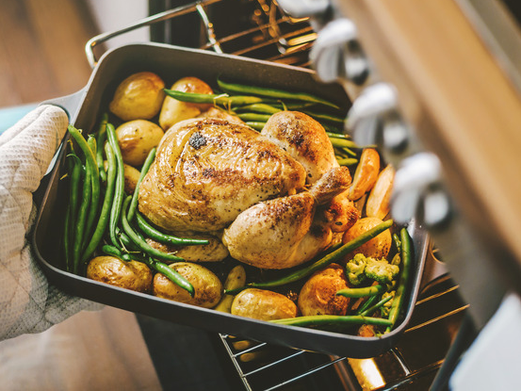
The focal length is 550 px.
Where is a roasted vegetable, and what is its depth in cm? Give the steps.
Pixel: (263, 305)
Edges: (233, 302), (296, 308)
Size in the image = √((296 - 233)² + (308 - 302)²) = 63 px
Physical size ≈ 5.4 cm
Depth = focal length × physical size / size in the image = 550 × 5.4 / 63 = 47.1 cm
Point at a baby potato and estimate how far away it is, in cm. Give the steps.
Pixel: (197, 281)
Edges: (154, 282), (221, 289)
Size in the image = √((221 - 154)² + (289 - 282)²) = 67 px
Physical size ≈ 6.0 cm
Depth = focal length × physical size / size in the image = 550 × 6.0 / 67 = 49.3 cm
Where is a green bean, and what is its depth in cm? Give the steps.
Pixel: (323, 259)
Edges: (229, 293), (393, 223)
Size in the image = √((393 - 229)² + (293 - 223)²) = 178 px
Physical size ≈ 15.9 cm
Depth = focal length × physical size / size in the image = 550 × 15.9 / 178 = 49.1 cm
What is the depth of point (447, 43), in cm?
26.7
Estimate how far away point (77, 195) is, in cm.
53.3
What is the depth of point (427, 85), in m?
0.259
